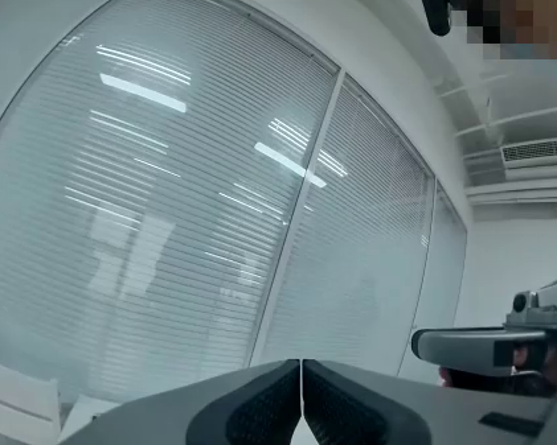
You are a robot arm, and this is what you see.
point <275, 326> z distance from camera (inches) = 25
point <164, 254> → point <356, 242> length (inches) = 29
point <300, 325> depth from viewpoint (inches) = 26
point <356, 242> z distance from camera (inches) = 33
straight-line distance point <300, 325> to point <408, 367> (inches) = 42
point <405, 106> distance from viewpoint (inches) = 49
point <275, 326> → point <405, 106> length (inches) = 66
